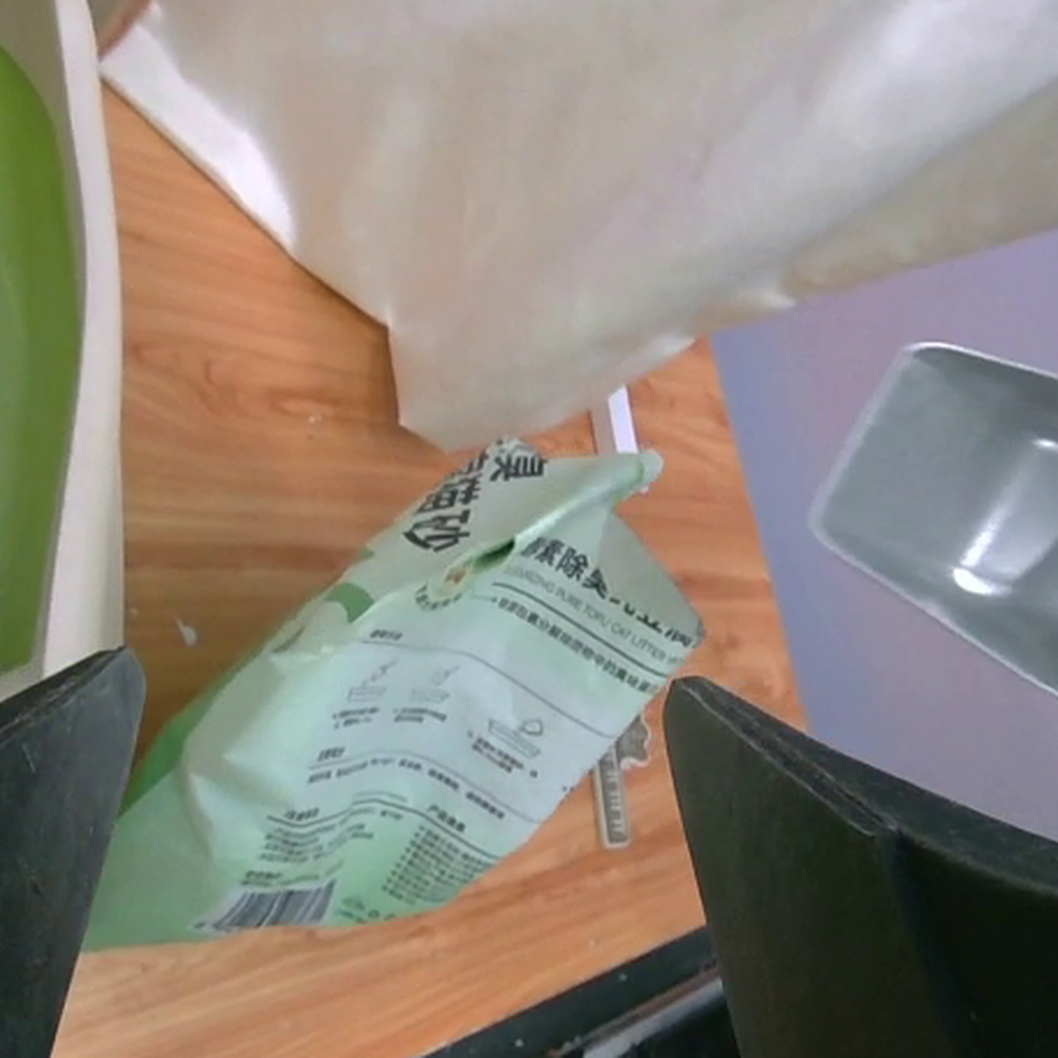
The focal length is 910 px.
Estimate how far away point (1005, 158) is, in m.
0.373
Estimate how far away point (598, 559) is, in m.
0.367
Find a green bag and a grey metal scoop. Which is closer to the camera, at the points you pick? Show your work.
Green bag: pixel (436, 721), depth: about 38.5 cm
Grey metal scoop: pixel (992, 512), depth: about 24.8 cm
Depths: 24.8 < 38.5
Closer to the camera: grey metal scoop
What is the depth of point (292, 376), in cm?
53.1
